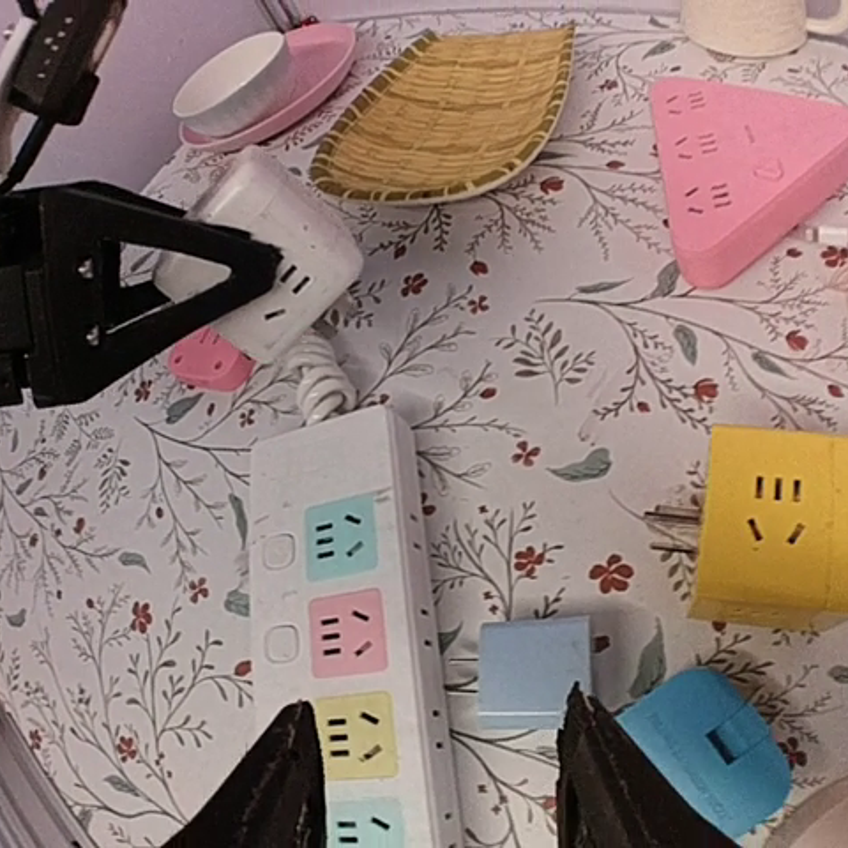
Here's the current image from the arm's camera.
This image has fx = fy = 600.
need to line the fingers up with the power strip at pixel (345, 622), which way, left or right?
Answer: Left
need to line the fingers up with the plug at pixel (788, 520), which way, left or right?
Answer: Right
How far to go forward till I'm level with the plug at pixel (788, 520)? A rough figure will do.
Answer: 72 millimeters
How far forward along the gripper's pointing direction does the power strip at pixel (345, 622) sit relative to the gripper's fingertips? A rough figure will do.
Answer: 113 millimeters
